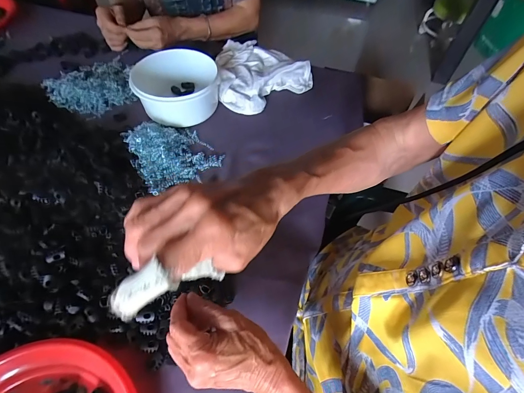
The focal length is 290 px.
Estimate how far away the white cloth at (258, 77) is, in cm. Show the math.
Edges: (218, 77), (312, 77)
True size ≈ 20.9 cm
Apparent size = 312 - 218 = 94 px
Depth = focal length · true size / apparent size = 290 · 20.9 / 94 = 64.5 cm
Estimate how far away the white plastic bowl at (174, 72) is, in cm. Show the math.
Edges: (129, 86), (217, 86)
True size ≈ 17.2 cm
Apparent size = 217 - 129 = 88 px
Depth = focal length · true size / apparent size = 290 · 17.2 / 88 = 56.7 cm
